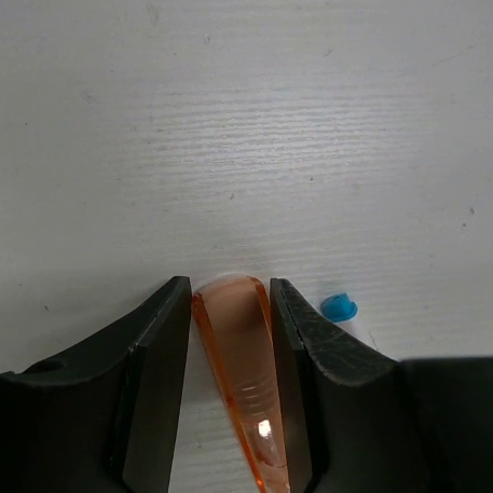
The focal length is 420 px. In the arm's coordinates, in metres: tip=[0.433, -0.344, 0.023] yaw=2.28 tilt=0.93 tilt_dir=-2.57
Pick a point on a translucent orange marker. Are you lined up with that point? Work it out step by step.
Translucent orange marker: pixel (240, 342)
Going straight down, the gripper lands at: (227, 285)
Gap right in the picture ≈ 0.004 m
Gap up in the picture ≈ -0.021 m
Picture right, in the arm's axes = (cos(yaw), sin(yaw)) = (cos(2.28), sin(2.28)) = (-0.651, 0.759)
Picture up, in the arm's axes = (-sin(yaw), cos(yaw)) = (-0.759, -0.651)
Move = gap right × picture right + gap up × picture up = 0.004 × (-0.651, 0.759) + (-0.021) × (-0.759, -0.651) = (0.013, 0.017) m
Target = tip + move = (0.433, -0.344) + (0.013, 0.017) = (0.446, -0.327) m
Distance to move = √(0.013² + 0.017²) = 0.021 m
Lined up (within 0.02 m)? 0.021 ≥ 0.02, so no
